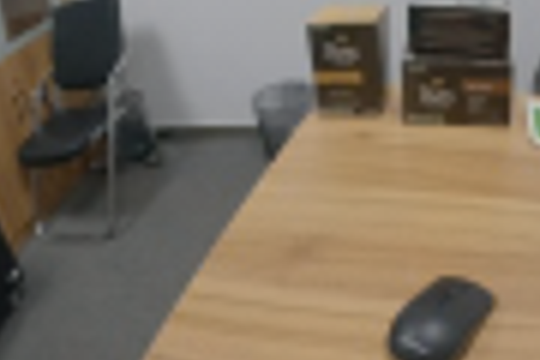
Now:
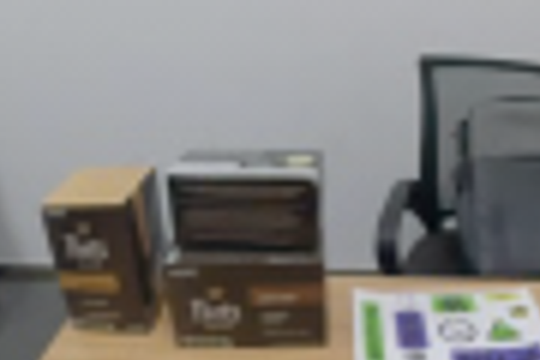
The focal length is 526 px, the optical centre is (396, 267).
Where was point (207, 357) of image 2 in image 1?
[425, 129]
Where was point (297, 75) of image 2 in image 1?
out of view
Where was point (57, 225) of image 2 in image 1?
[319, 36]
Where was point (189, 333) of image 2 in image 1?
[414, 111]
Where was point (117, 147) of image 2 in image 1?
[290, 19]
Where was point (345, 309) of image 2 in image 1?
[521, 106]
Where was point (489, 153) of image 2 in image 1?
out of view
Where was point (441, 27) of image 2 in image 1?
out of view
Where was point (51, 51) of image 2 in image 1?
out of view
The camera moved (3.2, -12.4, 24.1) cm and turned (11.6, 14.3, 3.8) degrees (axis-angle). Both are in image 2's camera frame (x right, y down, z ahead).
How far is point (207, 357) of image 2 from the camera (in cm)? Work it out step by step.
Match in image 1: (425, 129)
Lens distortion: too large to triangulate
Depth ≈ 46.7 cm
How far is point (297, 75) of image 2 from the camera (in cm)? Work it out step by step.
Match in image 1: out of view, so can't triangulate
Depth ≈ 149.3 cm
